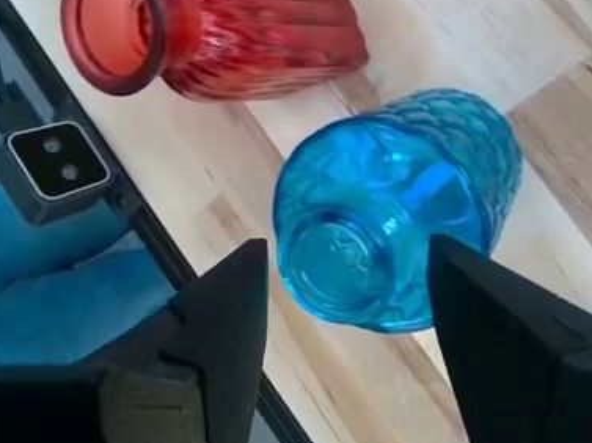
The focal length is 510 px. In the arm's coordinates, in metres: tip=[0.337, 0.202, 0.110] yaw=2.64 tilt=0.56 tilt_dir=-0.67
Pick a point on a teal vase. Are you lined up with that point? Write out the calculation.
Teal vase: pixel (394, 208)
Where the gripper would land: (370, 243)
Error right in the picture ≈ 0.002 m
Error up in the picture ≈ 0.005 m
Picture right, in the arm's axes = (cos(yaw), sin(yaw)) = (cos(2.64), sin(2.64)) = (-0.877, 0.481)
Picture up, in the arm's axes = (-sin(yaw), cos(yaw)) = (-0.481, -0.877)
Move = error right · picture right + error up · picture up = 0.002 · (-0.877, 0.481) + 0.005 · (-0.481, -0.877) = (-0.004, -0.003) m
Target = tip + move = (0.337, 0.202) + (-0.004, -0.003) = (0.333, 0.199) m
Distance to move = √((-0.004)² + (-0.003)²) = 0.005 m
Lined up (within 0.02 m)? 0.005 < 0.02, so yes
